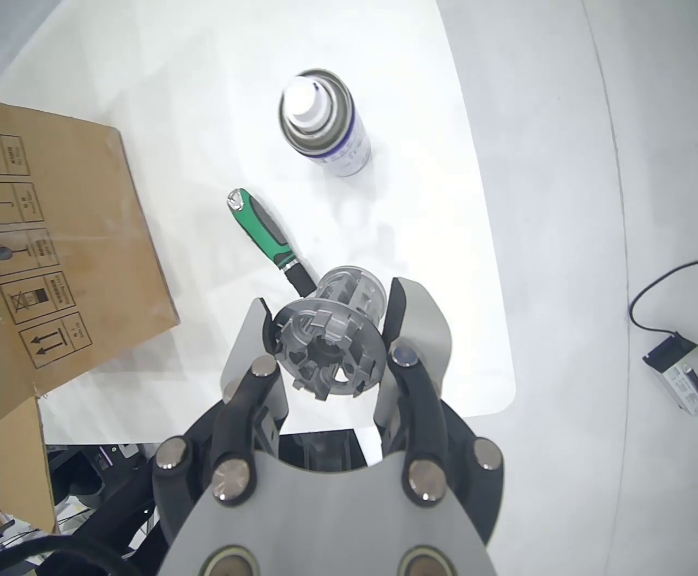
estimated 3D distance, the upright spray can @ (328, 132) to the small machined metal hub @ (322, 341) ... 11 cm
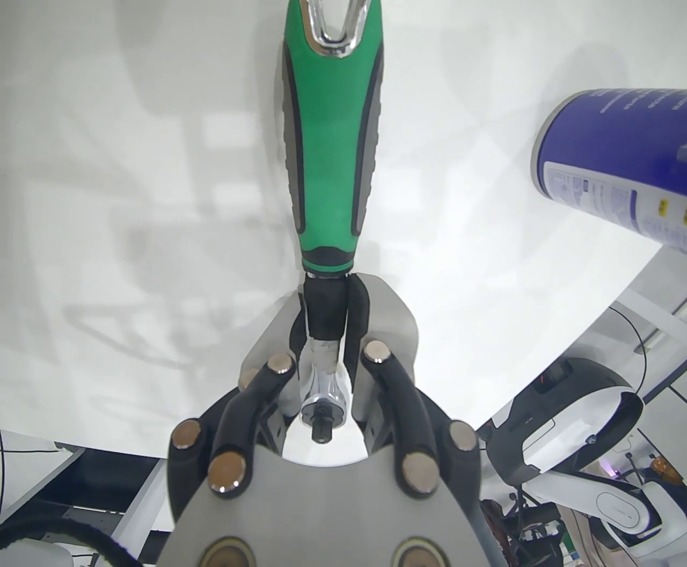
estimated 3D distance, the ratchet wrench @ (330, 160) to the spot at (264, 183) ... 4 cm
